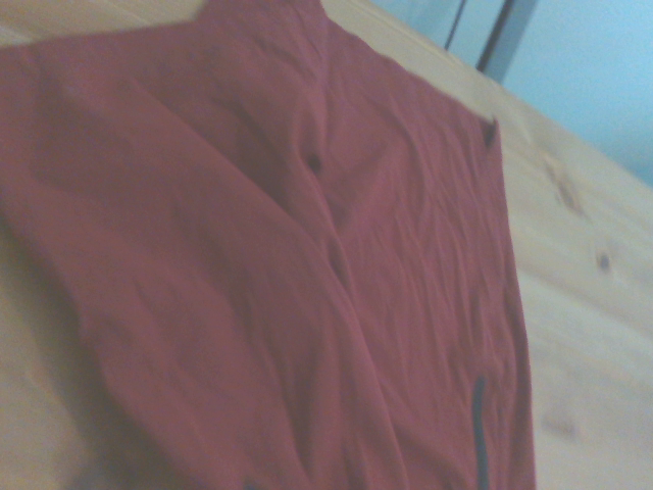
What distance is the shorts near (265, 255) from the camera at?
A: 6.9 in B: 12.6 in
B
When you look at this photo, can you tell me which of the two, pixel (512, 467) or pixel (548, 340), is positioned farther away from the camera that took it?
A: pixel (512, 467) B: pixel (548, 340)
B
closer to camera: pixel (313, 127) or pixel (404, 70)?
A: pixel (313, 127) B: pixel (404, 70)
A
As seen in the photo, which lies farther from the camera: pixel (113, 42) or pixel (34, 178)?
A: pixel (34, 178) B: pixel (113, 42)
B
Q: distance between pixel (512, 467) and the shorts near (265, 255)?
A: 16.0 in B: 8.2 in C: 31.0 in
B
Looking at this photo, what's the depth of pixel (157, 218)?
A: 12.0 in B: 25.3 in C: 53.6 in D: 5.7 in
A
